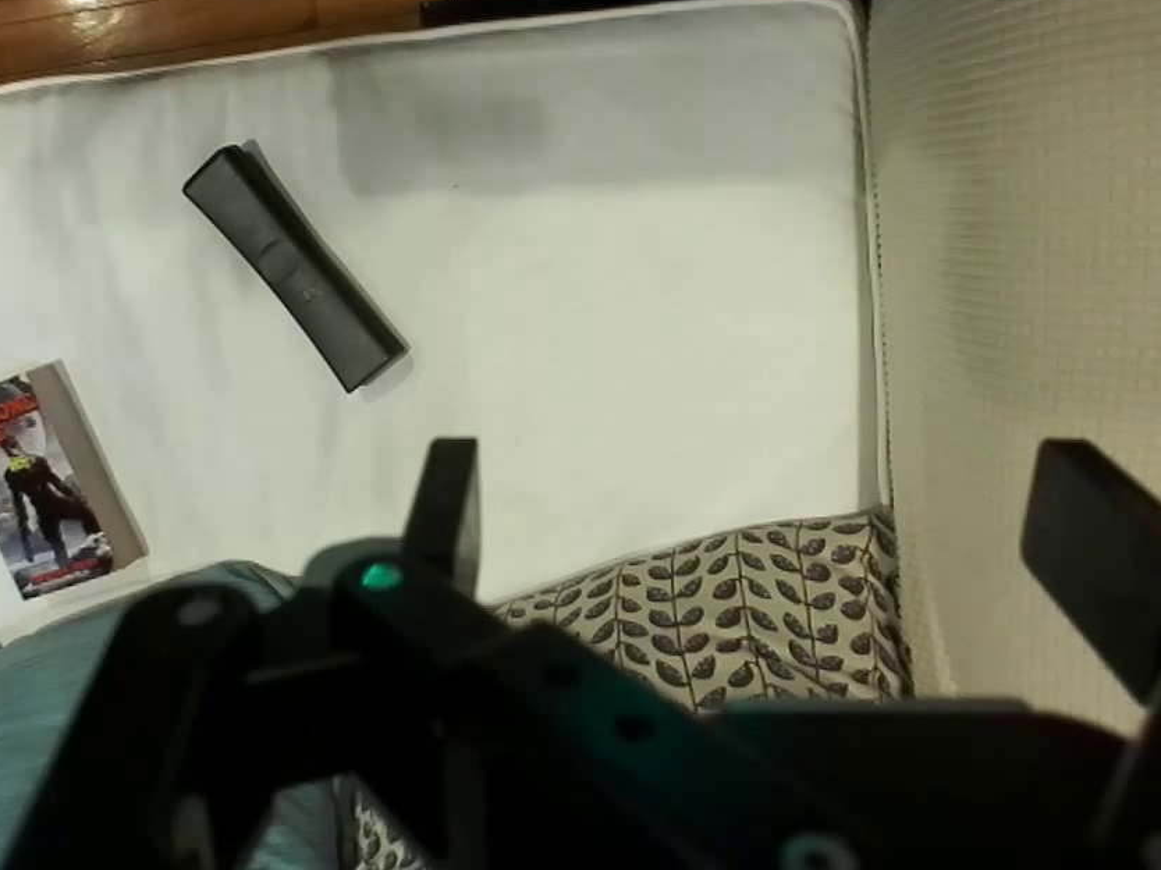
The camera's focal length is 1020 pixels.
<question>100mm wide hole, the black remote at 235,190 pass or not</question>
<answer>yes</answer>
<question>If I drew a straight line from the book at 20,436 to the black remote at 235,190, how long would it be?</question>
<answer>276mm</answer>
<question>What is the real-world size of the black remote at 235,190 at its longest?</question>
<answer>193mm</answer>
